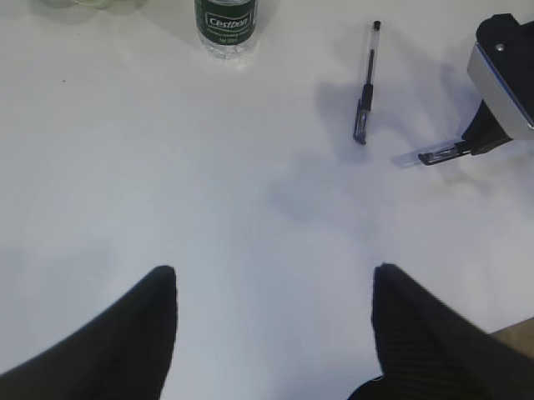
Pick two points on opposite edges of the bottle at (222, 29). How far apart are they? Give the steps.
Actual span ≈ 5.5 cm
Endpoints: (198, 29), (254, 29)
Span in the image = 254 - 198 = 56 px
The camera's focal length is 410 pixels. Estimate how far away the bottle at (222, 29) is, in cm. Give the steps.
Depth = focal length · actual span / span in the image = 410 · 5.5 / 56 = 40.3 cm
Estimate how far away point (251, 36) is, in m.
0.41
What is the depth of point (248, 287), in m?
0.36
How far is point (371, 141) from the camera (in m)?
0.41
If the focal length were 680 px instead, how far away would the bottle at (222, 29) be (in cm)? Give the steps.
Depth = focal length · actual span / span in the image = 680 · 5.5 / 56 = 66.8 cm
